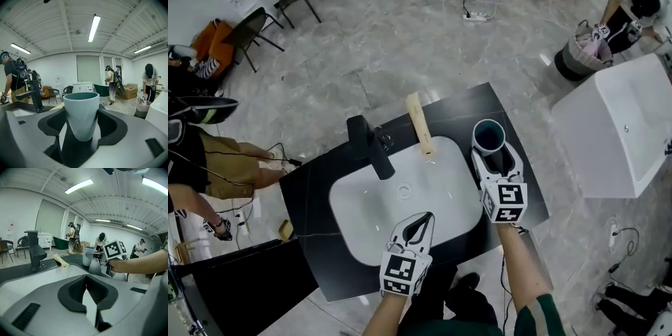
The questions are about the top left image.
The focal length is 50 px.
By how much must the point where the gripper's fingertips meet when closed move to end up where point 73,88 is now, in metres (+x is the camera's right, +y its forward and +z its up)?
(-0.490, 2.340, -0.185)

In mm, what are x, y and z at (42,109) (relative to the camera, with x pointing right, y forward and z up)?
(-260, 237, -158)

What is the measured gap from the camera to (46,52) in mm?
2422

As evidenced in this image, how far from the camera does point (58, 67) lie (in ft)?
9.08

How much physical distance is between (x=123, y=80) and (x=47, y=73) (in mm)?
5340

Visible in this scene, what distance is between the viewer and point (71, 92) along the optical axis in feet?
7.10

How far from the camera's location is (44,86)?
2.50 metres

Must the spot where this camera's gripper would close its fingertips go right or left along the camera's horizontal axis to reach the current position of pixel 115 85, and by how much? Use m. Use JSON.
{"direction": "right", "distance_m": 1.234}

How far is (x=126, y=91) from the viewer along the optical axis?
182.8 cm

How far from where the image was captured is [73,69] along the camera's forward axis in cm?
289.7

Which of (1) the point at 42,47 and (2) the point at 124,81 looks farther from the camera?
(2) the point at 124,81

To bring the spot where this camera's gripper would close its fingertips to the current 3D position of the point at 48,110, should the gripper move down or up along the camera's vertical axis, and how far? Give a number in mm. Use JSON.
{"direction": "down", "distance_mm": 110}

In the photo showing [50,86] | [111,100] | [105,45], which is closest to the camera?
[111,100]

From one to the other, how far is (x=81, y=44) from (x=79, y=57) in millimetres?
783

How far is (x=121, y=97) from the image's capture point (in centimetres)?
214.6

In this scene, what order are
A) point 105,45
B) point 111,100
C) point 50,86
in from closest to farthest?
point 111,100 < point 105,45 < point 50,86

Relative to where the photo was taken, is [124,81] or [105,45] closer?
[105,45]

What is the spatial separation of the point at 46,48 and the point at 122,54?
504.0 centimetres

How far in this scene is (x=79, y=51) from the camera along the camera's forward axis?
2.69 meters

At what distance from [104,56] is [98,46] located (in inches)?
31.08

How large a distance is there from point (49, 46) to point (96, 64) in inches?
118.85

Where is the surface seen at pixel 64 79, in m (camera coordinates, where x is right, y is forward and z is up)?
(-1.167, 2.852, 0.247)

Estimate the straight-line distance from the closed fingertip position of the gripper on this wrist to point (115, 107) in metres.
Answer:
1.80

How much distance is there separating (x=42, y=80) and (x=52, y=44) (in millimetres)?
2261

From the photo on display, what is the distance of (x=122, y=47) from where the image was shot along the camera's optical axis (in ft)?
7.45

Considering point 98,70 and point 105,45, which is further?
point 98,70

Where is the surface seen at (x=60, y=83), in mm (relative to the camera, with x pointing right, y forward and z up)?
(-1335, 2632, 10)
